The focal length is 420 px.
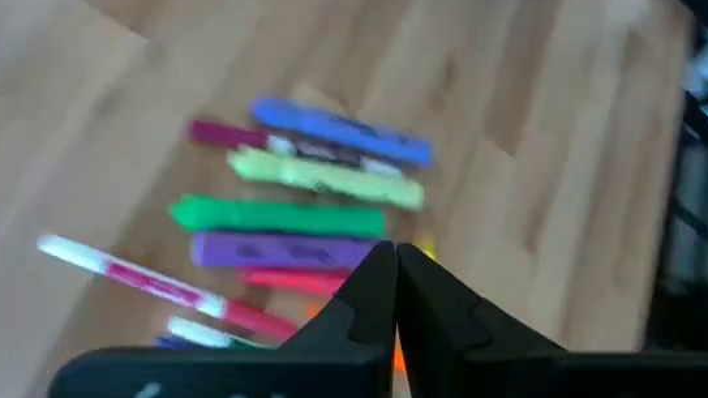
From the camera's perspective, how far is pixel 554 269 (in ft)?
1.106

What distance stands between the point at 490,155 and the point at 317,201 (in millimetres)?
147

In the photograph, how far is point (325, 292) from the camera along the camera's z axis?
0.255 metres

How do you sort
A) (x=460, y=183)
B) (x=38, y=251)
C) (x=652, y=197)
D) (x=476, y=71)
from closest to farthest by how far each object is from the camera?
(x=38, y=251) → (x=460, y=183) → (x=476, y=71) → (x=652, y=197)

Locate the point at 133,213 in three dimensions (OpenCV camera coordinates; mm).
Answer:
(-117, 8, 225)

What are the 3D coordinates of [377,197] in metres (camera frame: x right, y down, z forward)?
(0.015, -0.001, 0.269)

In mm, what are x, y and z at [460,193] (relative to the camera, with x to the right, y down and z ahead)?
(79, -4, 310)

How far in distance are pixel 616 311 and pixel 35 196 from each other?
42.3 centimetres

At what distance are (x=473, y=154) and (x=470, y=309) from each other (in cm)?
26.5

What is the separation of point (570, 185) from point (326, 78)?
0.228m

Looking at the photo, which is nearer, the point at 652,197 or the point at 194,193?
the point at 194,193

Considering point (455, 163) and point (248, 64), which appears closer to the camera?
point (248, 64)

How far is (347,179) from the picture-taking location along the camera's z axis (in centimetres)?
25.9

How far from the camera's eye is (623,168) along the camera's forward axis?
1.272 feet

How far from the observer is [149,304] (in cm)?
22.3

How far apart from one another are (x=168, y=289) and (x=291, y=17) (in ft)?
0.600

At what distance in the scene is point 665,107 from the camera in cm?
42.8

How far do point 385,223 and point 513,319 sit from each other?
215 millimetres

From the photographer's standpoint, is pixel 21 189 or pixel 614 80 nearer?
pixel 21 189

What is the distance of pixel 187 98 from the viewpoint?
0.243 metres

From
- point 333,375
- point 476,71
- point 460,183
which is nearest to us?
point 333,375

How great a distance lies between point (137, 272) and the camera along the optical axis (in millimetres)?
219

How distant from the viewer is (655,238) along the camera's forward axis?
1.288ft
